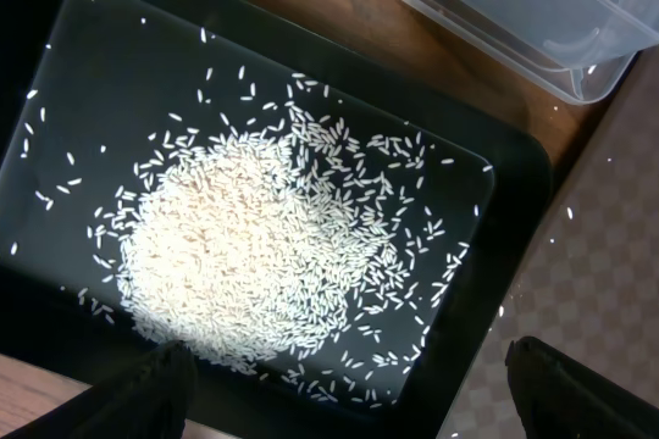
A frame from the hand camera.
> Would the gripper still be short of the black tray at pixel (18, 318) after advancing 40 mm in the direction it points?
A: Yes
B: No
A: Yes
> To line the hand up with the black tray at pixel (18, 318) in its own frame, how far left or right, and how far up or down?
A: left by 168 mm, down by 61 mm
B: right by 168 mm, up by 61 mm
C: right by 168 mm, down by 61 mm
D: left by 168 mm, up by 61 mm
A: left by 168 mm, down by 61 mm
